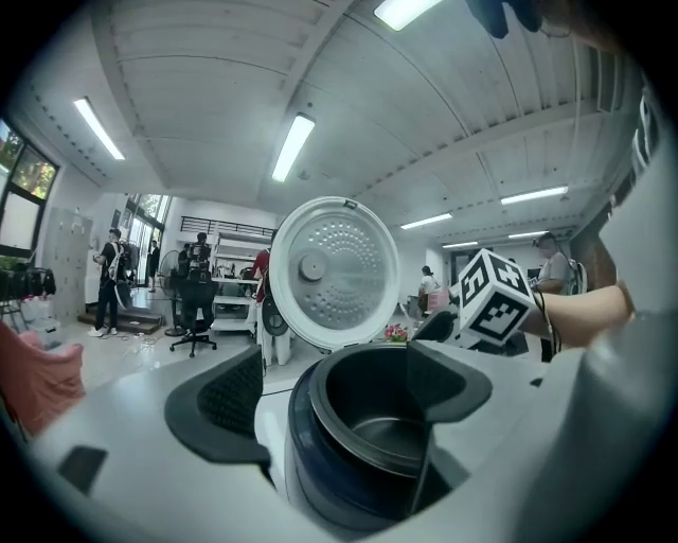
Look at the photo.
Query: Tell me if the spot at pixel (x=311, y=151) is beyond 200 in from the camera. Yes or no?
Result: no
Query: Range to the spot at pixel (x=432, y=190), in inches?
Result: 101.9 in
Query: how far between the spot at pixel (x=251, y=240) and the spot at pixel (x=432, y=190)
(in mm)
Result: 3628 mm
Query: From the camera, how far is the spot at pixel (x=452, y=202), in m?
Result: 2.825 m
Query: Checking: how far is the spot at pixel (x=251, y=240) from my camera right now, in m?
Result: 2.883 m
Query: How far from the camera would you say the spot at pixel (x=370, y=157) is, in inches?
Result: 79.3 in
